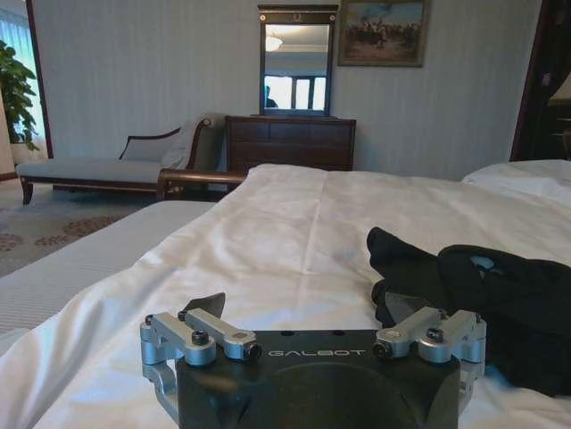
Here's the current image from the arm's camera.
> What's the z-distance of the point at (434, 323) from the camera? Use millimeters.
It's 158 mm away.
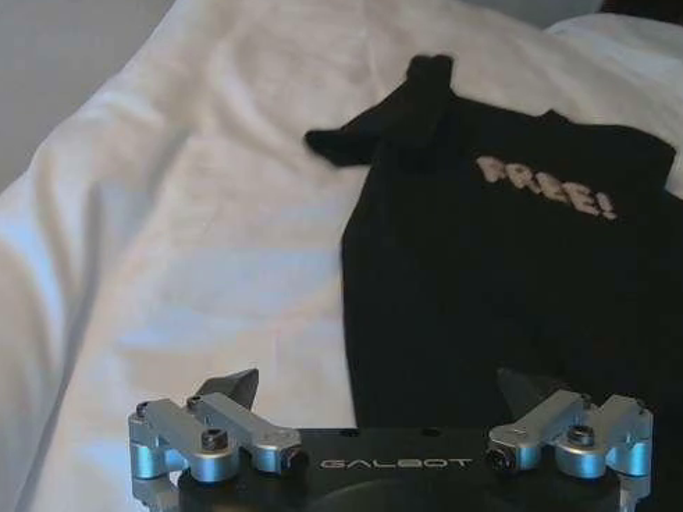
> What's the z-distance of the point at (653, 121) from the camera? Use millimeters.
It's 953 mm away.
